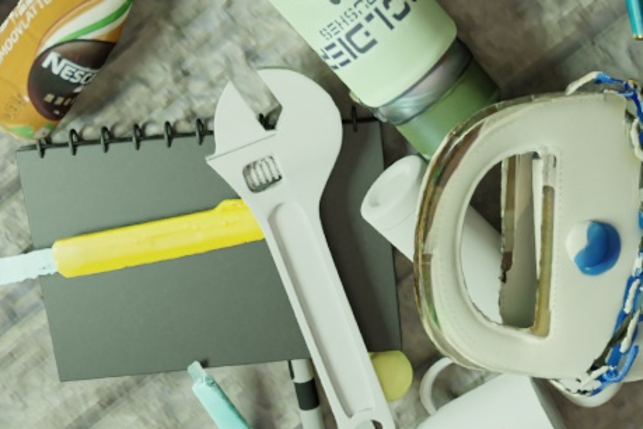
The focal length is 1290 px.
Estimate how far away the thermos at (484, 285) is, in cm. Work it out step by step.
Edges: (379, 175), (606, 401)
True size across the view ≈ 21.6 cm
Size in pixels = √((606 − 379)² + (401 − 175)²) = 320 px
Depth = focal length × true size ÷ size in pixels = 1290 × 21.6 ÷ 320 = 87.1 cm
